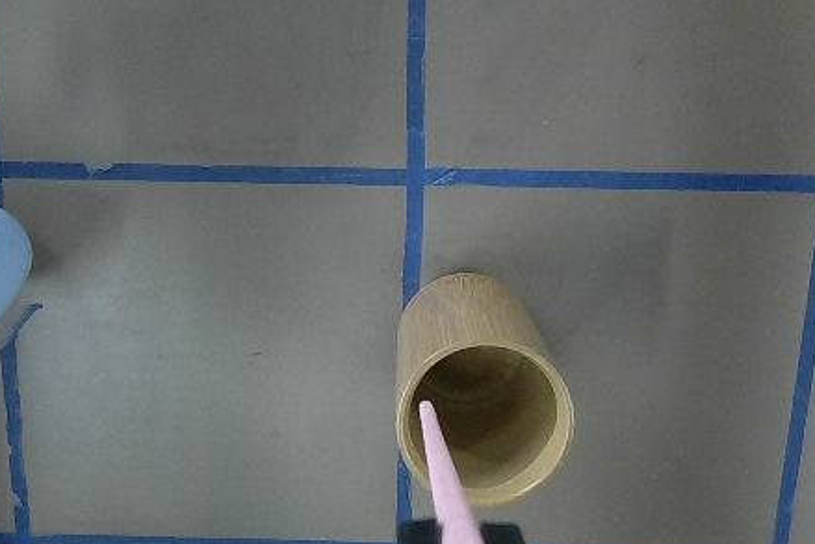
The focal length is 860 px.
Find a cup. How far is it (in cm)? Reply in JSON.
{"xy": [505, 414], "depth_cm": 47.3}
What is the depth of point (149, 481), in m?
0.545
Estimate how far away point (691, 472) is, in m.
0.536
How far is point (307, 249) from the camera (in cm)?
50.8
